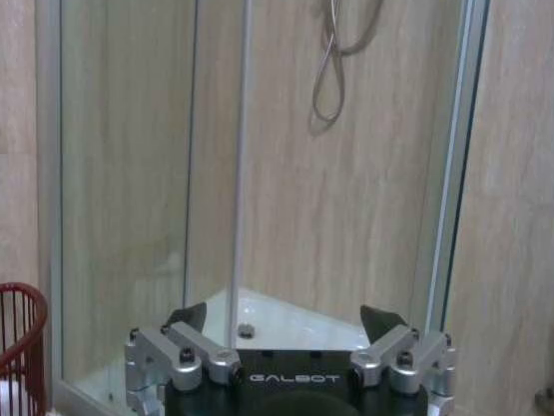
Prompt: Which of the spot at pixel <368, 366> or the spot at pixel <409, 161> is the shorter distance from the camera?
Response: The spot at pixel <368, 366>.

